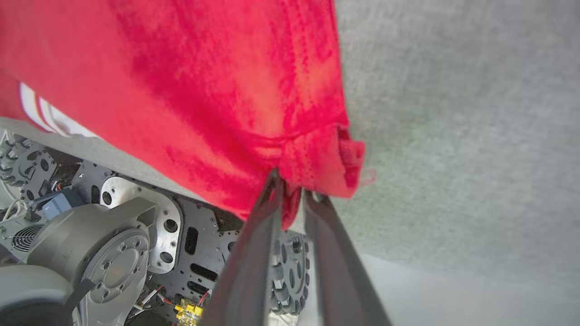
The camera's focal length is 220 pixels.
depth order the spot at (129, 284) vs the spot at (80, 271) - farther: The spot at (129, 284)
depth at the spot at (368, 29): 8.0 cm
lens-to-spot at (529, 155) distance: 7.8 cm
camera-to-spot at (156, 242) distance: 38.0 cm
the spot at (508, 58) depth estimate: 7.2 cm
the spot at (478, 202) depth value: 8.7 cm
